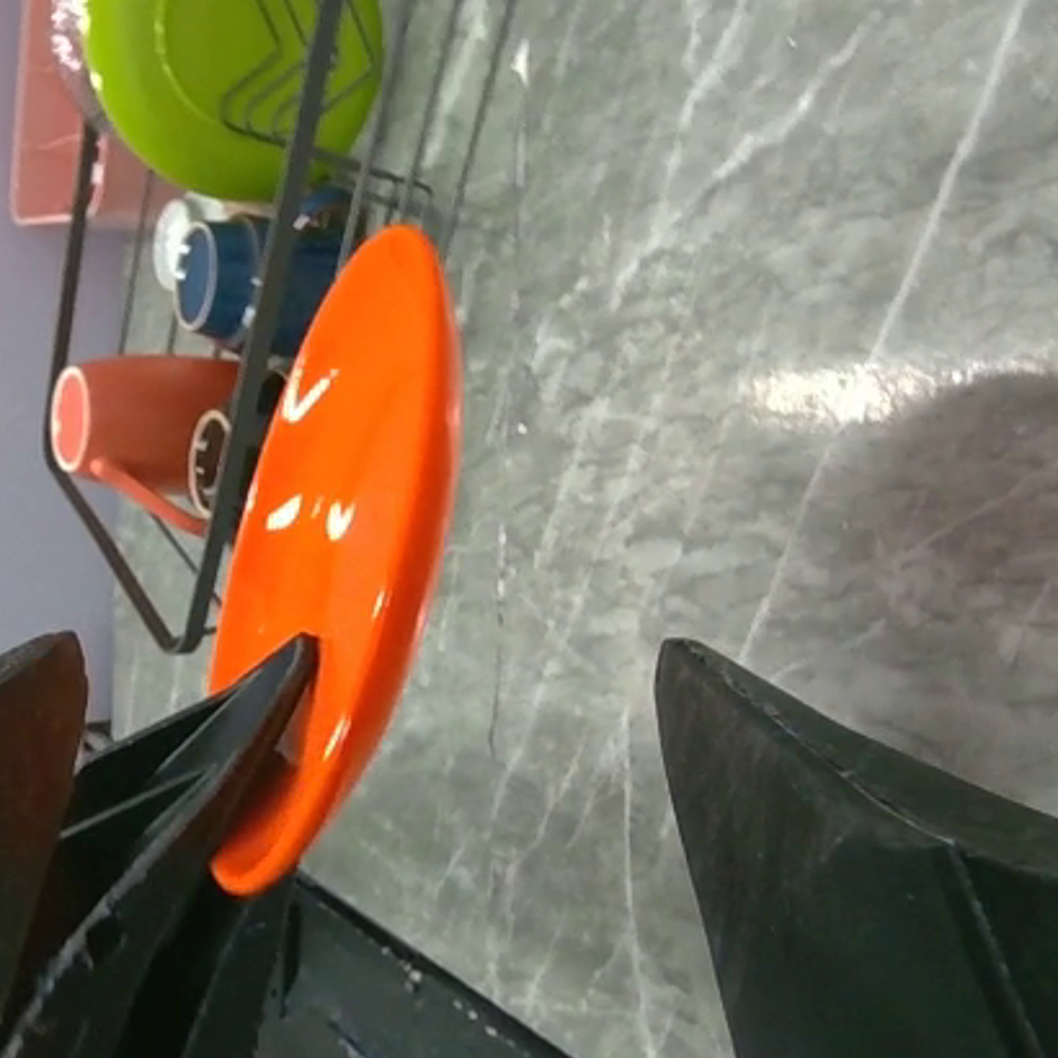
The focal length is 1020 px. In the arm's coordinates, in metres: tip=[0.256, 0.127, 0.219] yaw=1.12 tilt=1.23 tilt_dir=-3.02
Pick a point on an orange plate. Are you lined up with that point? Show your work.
Orange plate: at (357, 509)
Going straight down, the gripper lands at: (1055, 618)
Gap right in the picture ≈ -0.083 m
Gap up in the picture ≈ 0.027 m
Picture right, in the arm's axes = (cos(yaw), sin(yaw)) = (cos(1.12), sin(1.12)) = (0.436, 0.900)
Picture up, in the arm's axes = (-sin(yaw), cos(yaw)) = (-0.900, 0.436)
Move = gap right * picture right + gap up * picture up = -0.083 * (0.436, 0.900) + 0.027 * (-0.900, 0.436) = (-0.060, -0.063) m
Target = tip + move = (0.256, 0.127) + (-0.060, -0.063) = (0.196, 0.064) m
Length of the move = sqrt((-0.060)^2 + (-0.063)^2) = 0.087 m
Lined up (within 0.02 m)? 0.087 >= 0.02, so no
